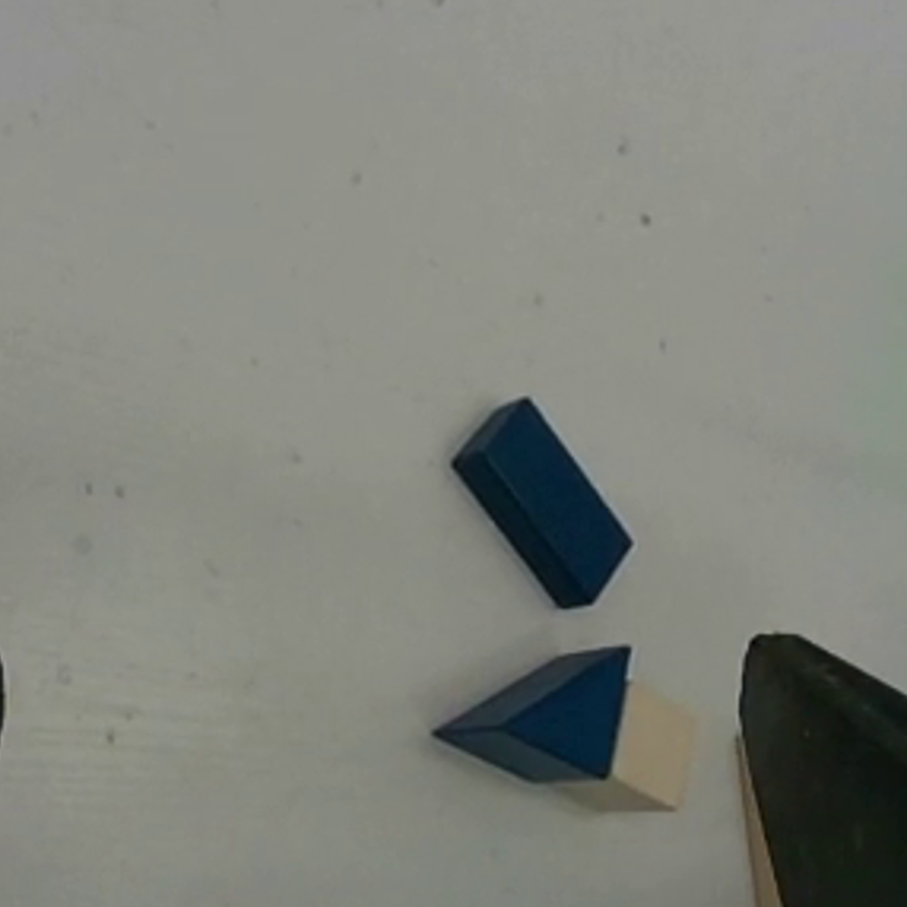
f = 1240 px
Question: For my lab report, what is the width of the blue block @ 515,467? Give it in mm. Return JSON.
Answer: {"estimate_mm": 30}

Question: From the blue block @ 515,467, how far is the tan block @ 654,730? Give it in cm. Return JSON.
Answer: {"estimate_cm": 8.5}

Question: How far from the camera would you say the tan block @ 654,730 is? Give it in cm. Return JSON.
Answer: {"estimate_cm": 35.1}

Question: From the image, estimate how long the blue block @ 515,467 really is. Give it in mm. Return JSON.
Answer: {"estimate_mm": 61}

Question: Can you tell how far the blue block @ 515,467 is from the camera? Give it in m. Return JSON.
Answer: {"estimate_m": 0.359}

